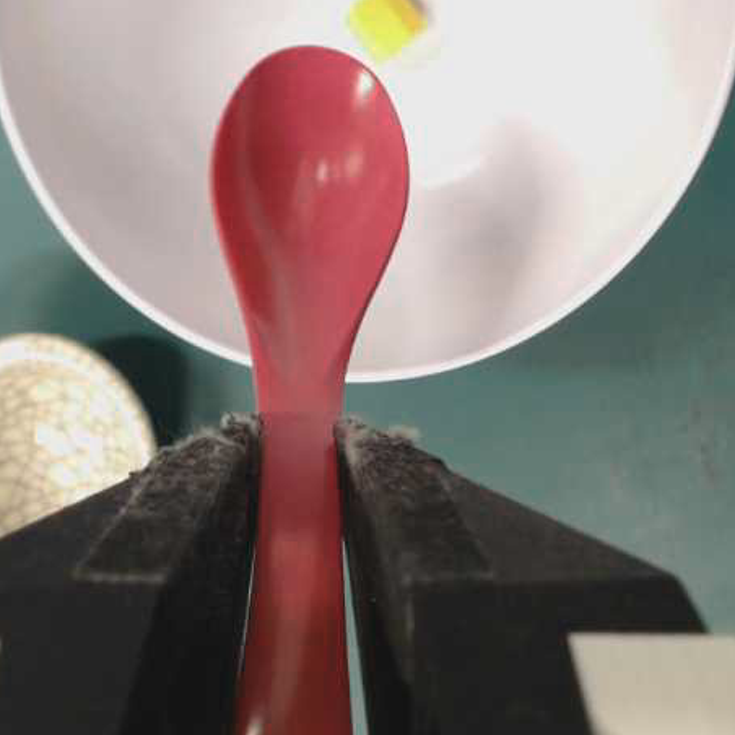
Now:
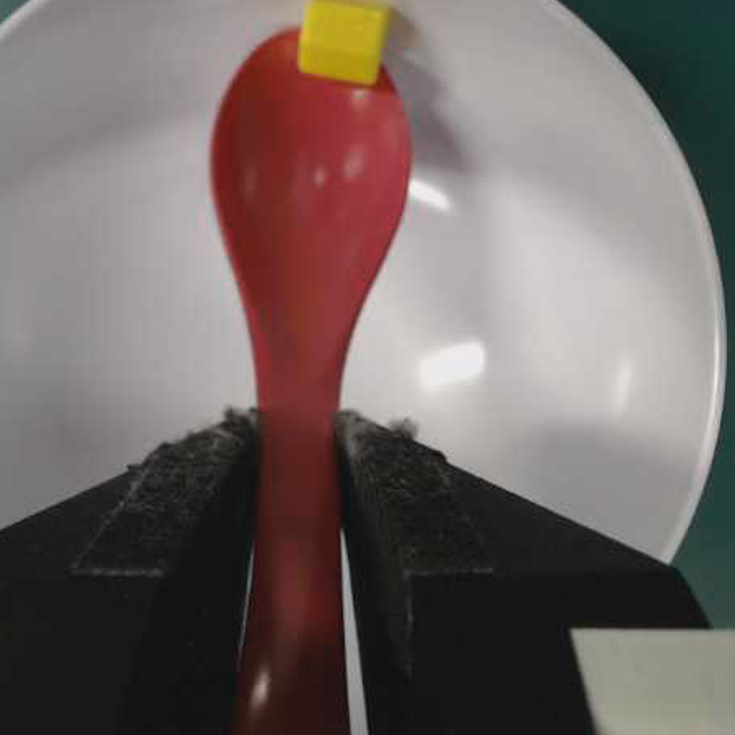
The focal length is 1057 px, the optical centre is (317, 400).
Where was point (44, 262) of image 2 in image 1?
out of view
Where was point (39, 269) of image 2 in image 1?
out of view
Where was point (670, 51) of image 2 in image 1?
out of view
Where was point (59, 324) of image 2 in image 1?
out of view
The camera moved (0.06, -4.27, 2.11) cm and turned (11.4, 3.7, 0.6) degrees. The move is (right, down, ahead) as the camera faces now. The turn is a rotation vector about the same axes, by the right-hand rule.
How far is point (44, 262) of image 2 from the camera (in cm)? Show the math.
Same point in image 1: out of view, so can't triangulate
Estimated depth ≈ 21.3 cm
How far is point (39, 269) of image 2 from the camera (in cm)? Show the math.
Same point in image 1: out of view, so can't triangulate
Estimated depth ≈ 21.3 cm
